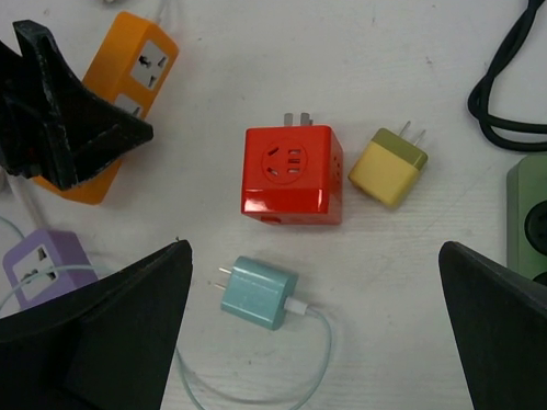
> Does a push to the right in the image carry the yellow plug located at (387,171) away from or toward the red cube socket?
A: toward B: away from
B: away from
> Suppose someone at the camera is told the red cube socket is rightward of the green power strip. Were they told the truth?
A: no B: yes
A: no
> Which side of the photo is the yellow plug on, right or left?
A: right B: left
A: right
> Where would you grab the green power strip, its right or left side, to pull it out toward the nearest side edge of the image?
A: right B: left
A: right
